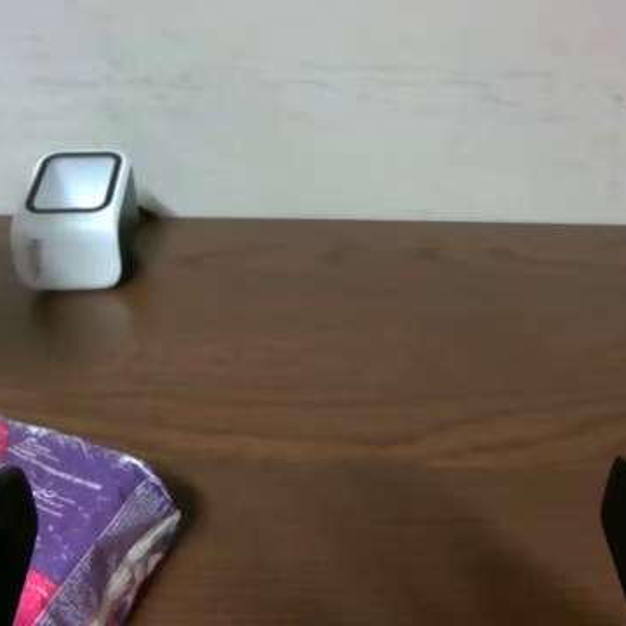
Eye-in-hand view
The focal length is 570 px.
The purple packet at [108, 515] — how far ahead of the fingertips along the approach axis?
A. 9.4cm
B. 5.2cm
A
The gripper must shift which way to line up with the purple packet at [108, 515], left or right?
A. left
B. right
A
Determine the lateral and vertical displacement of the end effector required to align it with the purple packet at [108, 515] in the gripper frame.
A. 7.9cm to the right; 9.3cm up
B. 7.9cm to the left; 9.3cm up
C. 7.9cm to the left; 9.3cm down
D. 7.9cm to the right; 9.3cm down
C
